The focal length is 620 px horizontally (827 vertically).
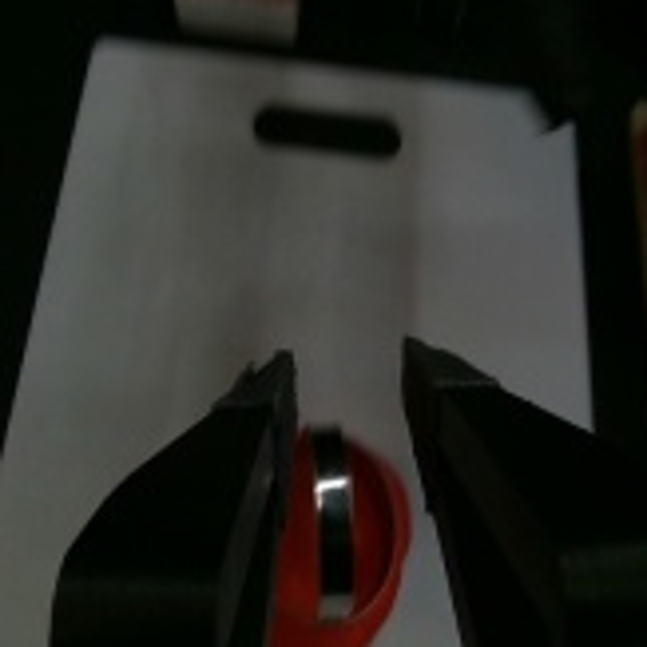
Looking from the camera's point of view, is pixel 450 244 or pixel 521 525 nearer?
pixel 521 525

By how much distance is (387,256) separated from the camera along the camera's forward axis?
320 mm

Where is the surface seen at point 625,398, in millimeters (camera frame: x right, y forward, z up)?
(148, 305, -28)

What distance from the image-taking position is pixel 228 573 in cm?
7.5

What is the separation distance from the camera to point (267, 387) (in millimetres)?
120

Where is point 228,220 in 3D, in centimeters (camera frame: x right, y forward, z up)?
(-4.9, 32.2, 4.0)

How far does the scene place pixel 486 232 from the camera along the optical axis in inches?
12.88

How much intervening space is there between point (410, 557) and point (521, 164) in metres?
0.17

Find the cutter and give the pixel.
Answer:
[339, 510]

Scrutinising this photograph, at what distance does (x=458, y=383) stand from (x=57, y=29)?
0.32 m

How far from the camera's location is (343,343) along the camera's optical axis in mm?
306

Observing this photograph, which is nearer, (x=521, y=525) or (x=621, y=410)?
(x=521, y=525)

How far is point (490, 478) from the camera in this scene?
93 millimetres

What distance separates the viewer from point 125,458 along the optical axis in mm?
285

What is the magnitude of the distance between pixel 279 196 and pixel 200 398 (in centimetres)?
9.1

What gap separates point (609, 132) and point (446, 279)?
12.1 centimetres

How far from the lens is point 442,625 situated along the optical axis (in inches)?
10.68

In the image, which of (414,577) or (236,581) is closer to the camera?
(236,581)
